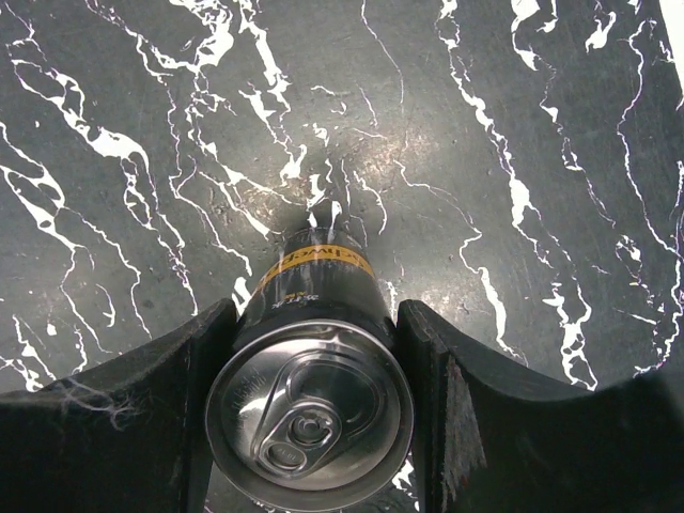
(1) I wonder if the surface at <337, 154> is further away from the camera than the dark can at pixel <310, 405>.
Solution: yes
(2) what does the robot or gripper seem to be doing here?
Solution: it seems to be gripping a can to pick it up or set it down on the marbled surface.
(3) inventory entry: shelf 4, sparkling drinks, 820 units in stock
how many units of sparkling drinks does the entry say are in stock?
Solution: 820 units
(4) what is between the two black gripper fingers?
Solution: a drink can is held between them.
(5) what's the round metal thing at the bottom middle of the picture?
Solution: the top of a can with a pull tab
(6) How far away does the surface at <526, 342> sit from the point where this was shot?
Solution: roughly 27.0 cm
